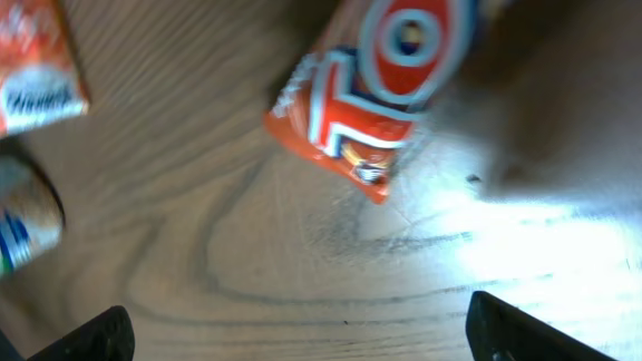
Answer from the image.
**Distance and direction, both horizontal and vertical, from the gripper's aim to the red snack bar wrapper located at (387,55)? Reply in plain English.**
It needs 2.4 centimetres to the right and 6.6 centimetres up.

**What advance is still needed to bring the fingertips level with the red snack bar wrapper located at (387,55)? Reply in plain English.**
Roughly 2.4 centimetres ahead of the tips.

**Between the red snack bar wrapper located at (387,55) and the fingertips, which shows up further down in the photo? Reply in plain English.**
In the photo, the fingertips appear further down.

